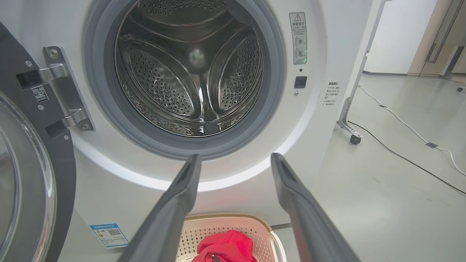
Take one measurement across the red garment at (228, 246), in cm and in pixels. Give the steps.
Physical span ≈ 12.4 cm
Edges: (198, 246), (252, 246)
Span in pixels = 252 - 198 = 54 px
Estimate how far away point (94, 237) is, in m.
0.504
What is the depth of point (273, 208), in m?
0.473
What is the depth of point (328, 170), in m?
0.797
